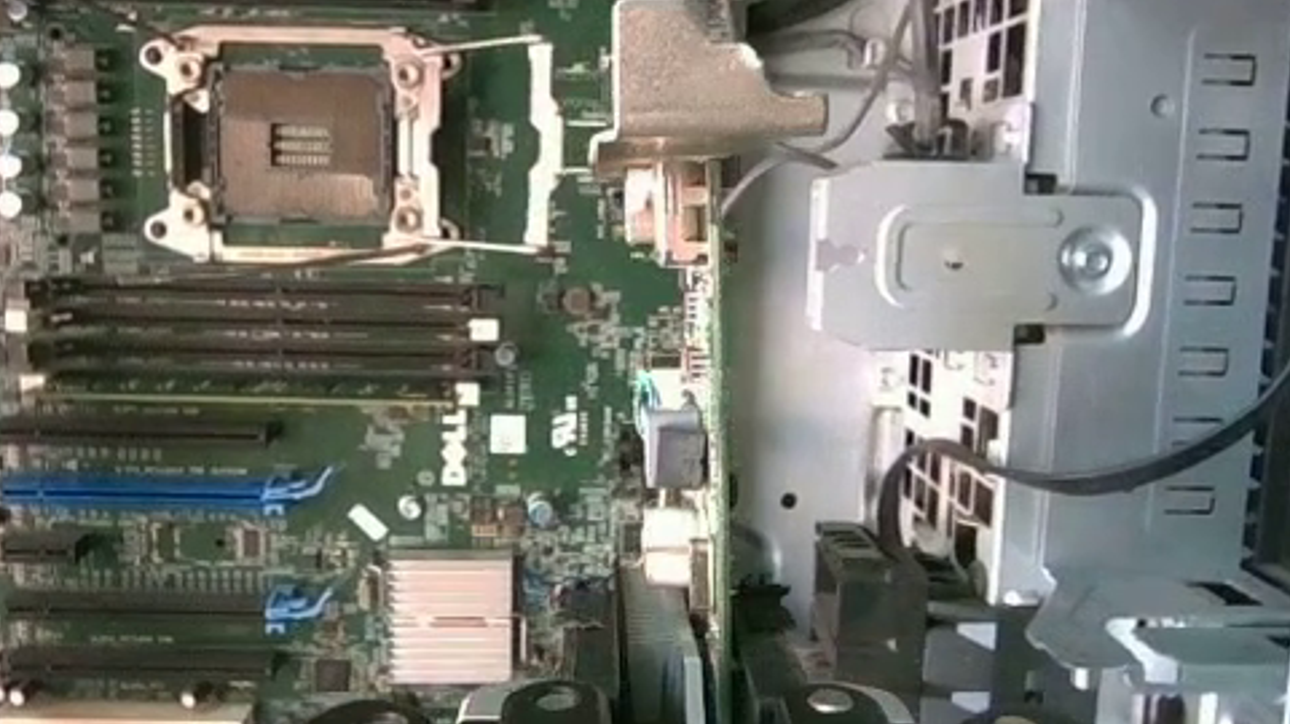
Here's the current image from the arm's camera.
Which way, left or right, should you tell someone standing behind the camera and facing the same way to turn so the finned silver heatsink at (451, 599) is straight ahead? Left
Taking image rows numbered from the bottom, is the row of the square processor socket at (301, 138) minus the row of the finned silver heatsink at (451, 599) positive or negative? Positive
